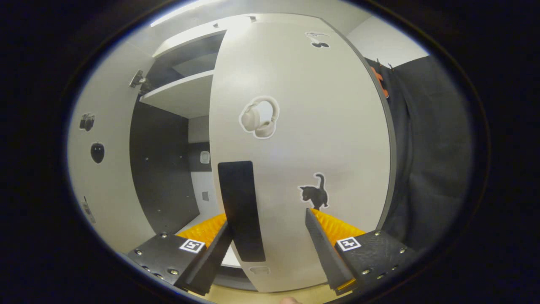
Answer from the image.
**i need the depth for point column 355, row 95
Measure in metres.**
0.136 m

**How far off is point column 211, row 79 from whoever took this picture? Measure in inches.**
7.3 in

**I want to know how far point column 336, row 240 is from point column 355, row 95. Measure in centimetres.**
18.4 cm

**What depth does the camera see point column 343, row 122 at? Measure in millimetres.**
136 mm

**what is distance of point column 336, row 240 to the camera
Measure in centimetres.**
7.5 cm

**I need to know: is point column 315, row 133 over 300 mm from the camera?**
no

